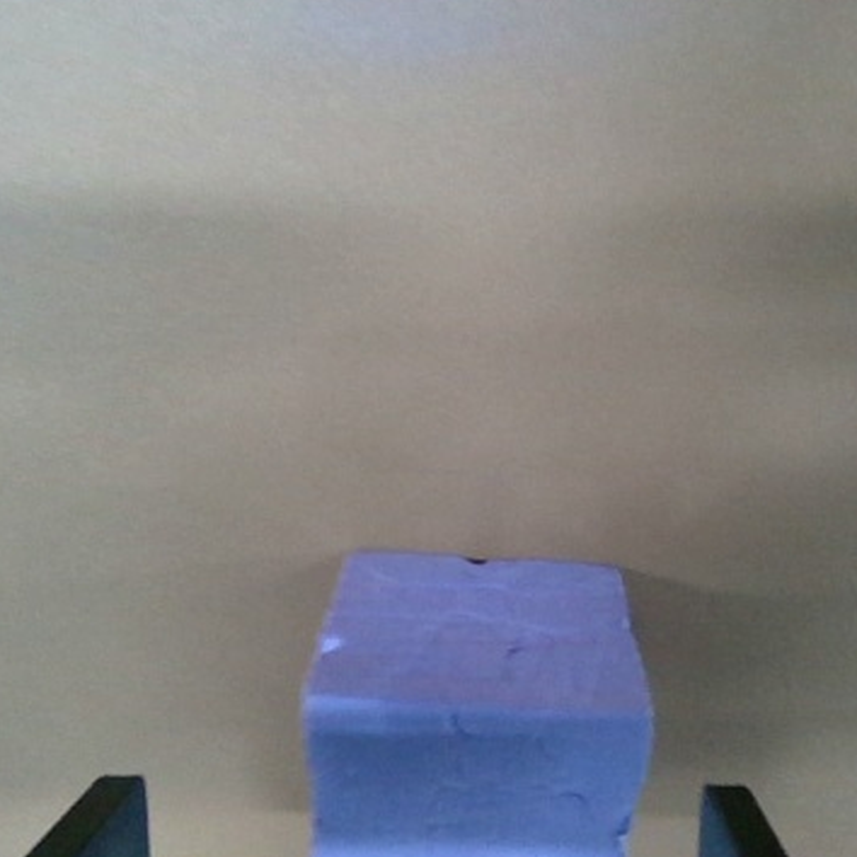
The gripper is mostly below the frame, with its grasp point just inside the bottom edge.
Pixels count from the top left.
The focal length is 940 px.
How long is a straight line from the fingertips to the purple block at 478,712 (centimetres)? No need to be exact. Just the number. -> 3
